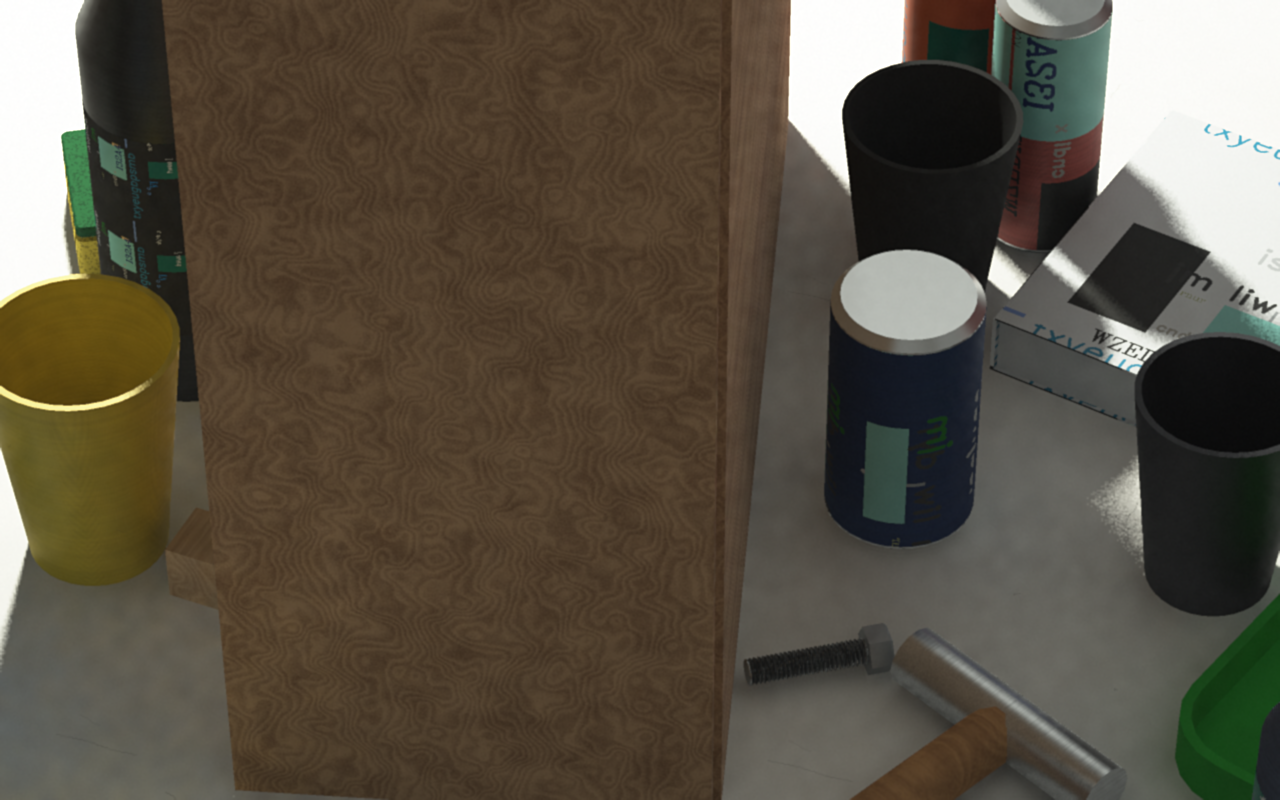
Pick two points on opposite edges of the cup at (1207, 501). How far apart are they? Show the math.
Real size ≈ 12.2 cm
Opposite edges: (1207, 333), (1207, 615)
Size in the image = 615 − 333 = 282 px
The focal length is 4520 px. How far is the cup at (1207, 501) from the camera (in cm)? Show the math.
Distance from the camera = focal length × real size ÷ size in the image = 4520 × 12.2 ÷ 282 = 195.5 cm
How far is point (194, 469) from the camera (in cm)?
201.2
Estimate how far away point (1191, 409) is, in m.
1.939
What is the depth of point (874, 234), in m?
2.048
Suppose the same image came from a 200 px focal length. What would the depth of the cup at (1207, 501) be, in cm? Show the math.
Distance from the camera = focal length × real size ÷ size in the image = 200 × 12.2 ÷ 282 = 8.7 cm
